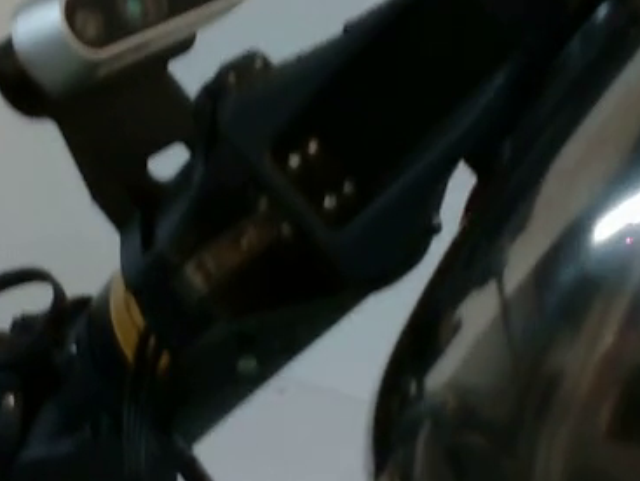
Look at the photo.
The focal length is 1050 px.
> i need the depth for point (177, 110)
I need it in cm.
27.8cm
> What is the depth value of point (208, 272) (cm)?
27.5cm
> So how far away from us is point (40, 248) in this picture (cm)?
119.9cm
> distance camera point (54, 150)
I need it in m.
1.195m
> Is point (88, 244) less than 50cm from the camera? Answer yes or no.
no
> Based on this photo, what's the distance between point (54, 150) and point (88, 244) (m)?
0.122m
